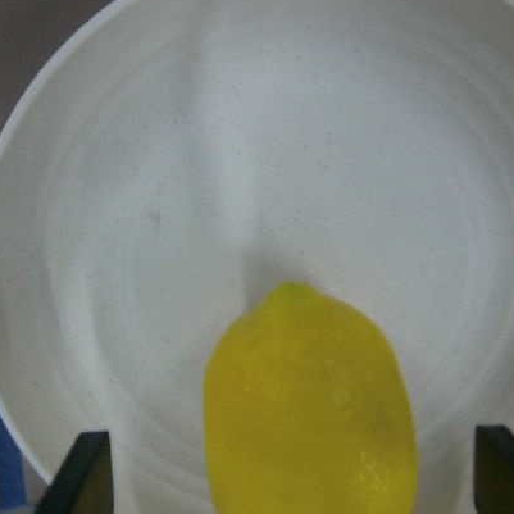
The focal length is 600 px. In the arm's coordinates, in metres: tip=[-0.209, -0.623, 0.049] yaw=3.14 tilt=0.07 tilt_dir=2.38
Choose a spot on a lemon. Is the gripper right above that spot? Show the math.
Lemon: at (312, 439)
Where the gripper would land: (288, 441)
Gap right in the image ~ 0.004 m
Gap up in the image ~ 0.008 m
Image right, in the arm's axes = (cos(yaw), sin(yaw)) = (cos(3.14), sin(3.14)) = (-1.000, 0.002)
Image up, in the arm's axes = (-sin(yaw), cos(yaw)) = (-0.002, -1.000)
Move = gap right * image right + gap up * image up = 0.004 * (-1.000, 0.002) + 0.008 * (-0.002, -1.000) = (-0.004, -0.008) m
New position = tip + move = (-0.209, -0.623) + (-0.004, -0.008) = (-0.213, -0.631) m
Length of the move = sqrt((-0.004)**2 + (-0.008)**2) = 0.009 m
Lined up (within 0.02 m)? 0.009 < 0.02, so yes
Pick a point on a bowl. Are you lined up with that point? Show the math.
Bowl: at (340, 114)
Where the gripper would land: (288, 441)
Gap right in the image ~ 0.021 m
Gap up in the image ~ 0.086 m
Image right, in the arm's axes = (cos(yaw), sin(yaw)) = (cos(3.14), sin(3.14)) = (-1.000, 0.002)
Image up, in the arm's axes = (-sin(yaw), cos(yaw)) = (-0.002, -1.000)
Move = gap right * image right + gap up * image up = 0.021 * (-1.000, 0.002) + 0.086 * (-0.002, -1.000) = (-0.021, -0.086) m
New position = tip + move = (-0.209, -0.623) + (-0.021, -0.086) = (-0.230, -0.709) m
Length of the move = sqrt((-0.021)**2 + (-0.086)**2) = 0.089 m
Lined up (within 0.02 m)? 0.089 >= 0.02, so no
